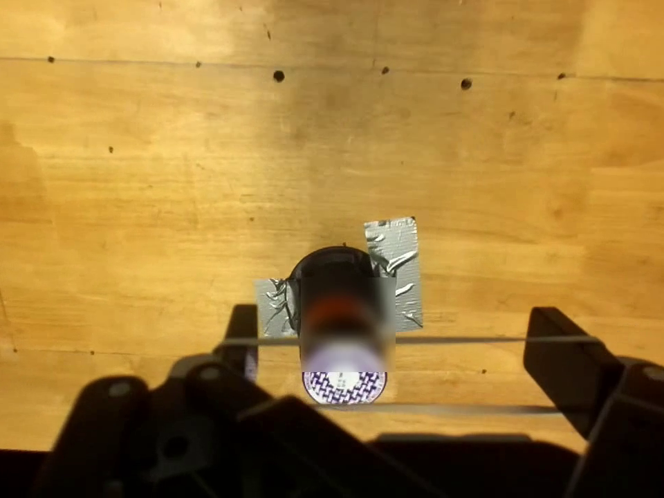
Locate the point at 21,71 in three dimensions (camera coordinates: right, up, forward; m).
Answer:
(-0.267, 0.153, 0.422)

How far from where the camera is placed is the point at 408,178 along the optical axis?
0.465m

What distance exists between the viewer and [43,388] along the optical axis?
1.829ft

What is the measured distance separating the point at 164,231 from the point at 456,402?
14.41 inches

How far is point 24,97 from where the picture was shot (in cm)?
43.0

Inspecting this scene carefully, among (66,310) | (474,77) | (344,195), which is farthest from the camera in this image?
(66,310)

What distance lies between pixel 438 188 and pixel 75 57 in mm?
336

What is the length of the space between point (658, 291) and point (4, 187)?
2.094 feet

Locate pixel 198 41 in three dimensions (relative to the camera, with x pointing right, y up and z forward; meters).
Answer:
(-0.111, 0.172, 0.415)

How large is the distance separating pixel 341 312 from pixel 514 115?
224 millimetres

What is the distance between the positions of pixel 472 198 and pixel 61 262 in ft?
1.325

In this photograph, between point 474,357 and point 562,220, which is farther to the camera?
point 474,357

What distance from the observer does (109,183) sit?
0.462 meters

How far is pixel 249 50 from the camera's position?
16.48 inches

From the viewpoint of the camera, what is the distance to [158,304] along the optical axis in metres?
0.512

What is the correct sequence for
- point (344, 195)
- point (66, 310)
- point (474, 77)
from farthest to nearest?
point (66, 310)
point (344, 195)
point (474, 77)

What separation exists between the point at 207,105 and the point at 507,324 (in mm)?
361

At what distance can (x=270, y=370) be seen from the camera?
0.547 meters

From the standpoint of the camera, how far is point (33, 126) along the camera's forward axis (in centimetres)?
44.0

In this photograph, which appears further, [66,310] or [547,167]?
[66,310]

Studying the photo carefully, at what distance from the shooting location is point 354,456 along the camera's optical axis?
8.2 cm

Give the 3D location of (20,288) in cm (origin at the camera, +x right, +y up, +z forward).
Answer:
(-32.3, -4.1, 50.6)

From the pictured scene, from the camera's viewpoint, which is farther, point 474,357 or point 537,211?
point 474,357
